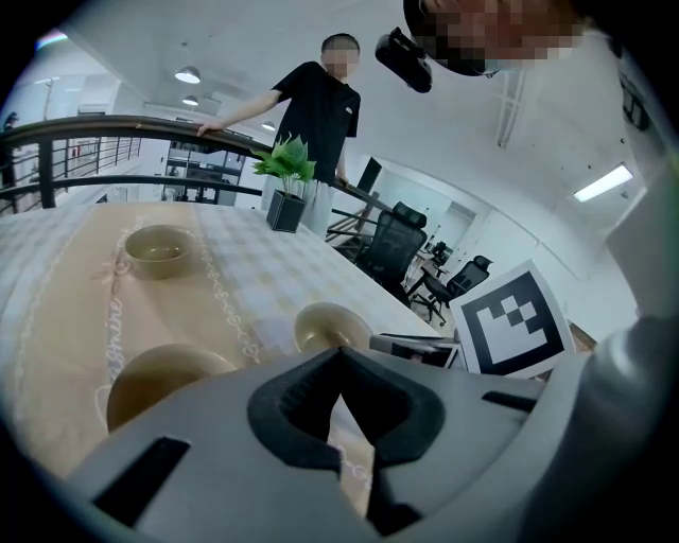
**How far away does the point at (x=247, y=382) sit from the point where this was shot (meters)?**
0.058

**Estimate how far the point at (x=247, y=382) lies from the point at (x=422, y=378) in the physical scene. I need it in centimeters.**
8.0

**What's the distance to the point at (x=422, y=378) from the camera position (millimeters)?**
61

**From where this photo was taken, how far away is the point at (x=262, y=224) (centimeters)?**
50.3

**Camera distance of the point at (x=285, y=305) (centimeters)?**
26.0

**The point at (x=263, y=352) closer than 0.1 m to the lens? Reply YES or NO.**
NO

